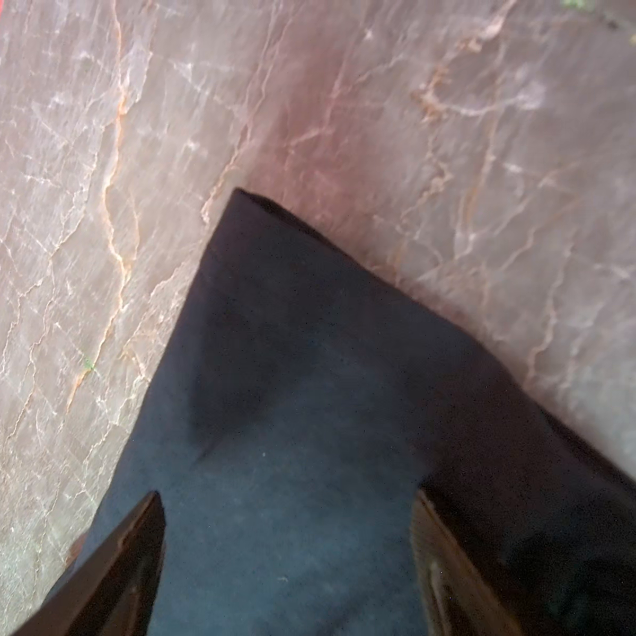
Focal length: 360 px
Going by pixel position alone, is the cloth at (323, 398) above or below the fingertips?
Above.
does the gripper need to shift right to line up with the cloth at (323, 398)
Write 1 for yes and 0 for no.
1
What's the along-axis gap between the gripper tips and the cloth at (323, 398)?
Approximately 24 millimetres.
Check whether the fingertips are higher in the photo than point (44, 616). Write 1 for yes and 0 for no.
1.
